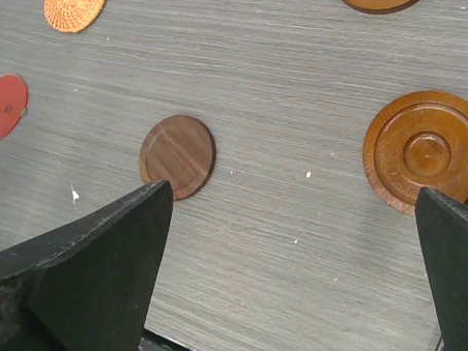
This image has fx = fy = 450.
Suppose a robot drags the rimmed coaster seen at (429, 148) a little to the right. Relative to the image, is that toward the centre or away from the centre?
Away from the centre.

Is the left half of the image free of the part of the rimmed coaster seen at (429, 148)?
Yes.

